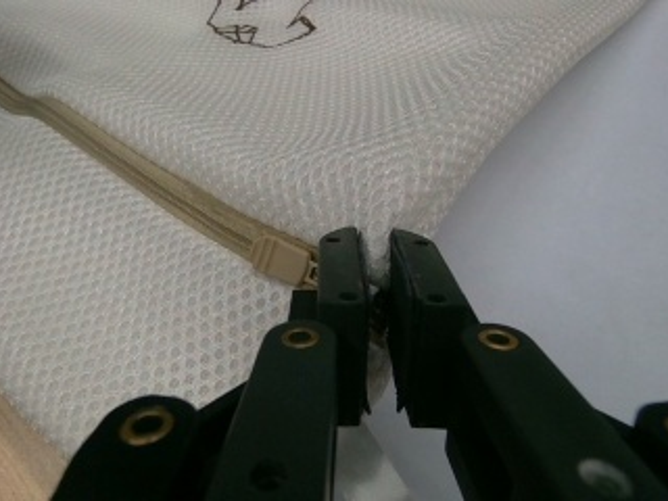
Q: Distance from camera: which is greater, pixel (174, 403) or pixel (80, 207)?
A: pixel (80, 207)
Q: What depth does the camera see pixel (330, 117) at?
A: 17.4 centimetres
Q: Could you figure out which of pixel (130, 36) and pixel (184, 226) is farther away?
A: pixel (130, 36)
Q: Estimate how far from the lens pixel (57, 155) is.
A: 17.4 centimetres
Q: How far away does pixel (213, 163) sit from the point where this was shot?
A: 15.1 centimetres
